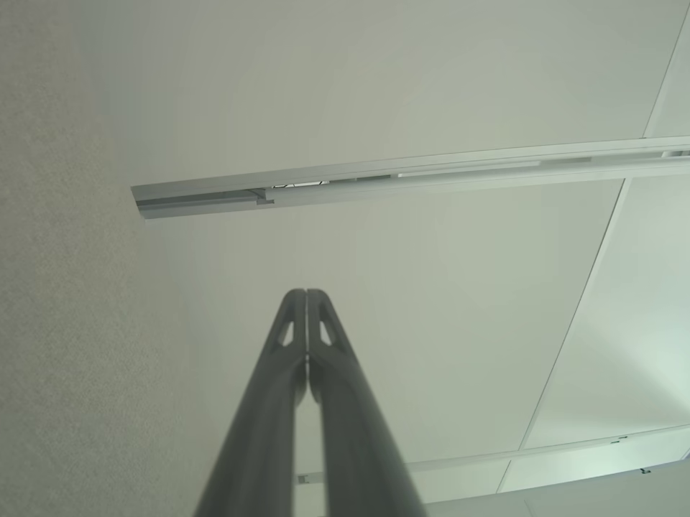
Checking the spot at (372, 57) against the spot at (208, 362), the farther from the camera turns out to be the spot at (208, 362).
Measured from the camera, the farther of the spot at (394, 118) and the spot at (20, 316) is the spot at (394, 118).
Of the spot at (16, 483) and the spot at (228, 390), nearest the camera position is the spot at (16, 483).
The segment joining the spot at (394, 118) and the spot at (208, 362) has a length of 0.694 m.
Along the camera's viewing axis, the spot at (17, 256) is 0.175 m out.
The 3D distance between the spot at (228, 390) and the spot at (372, 57) comes to 0.833 m.
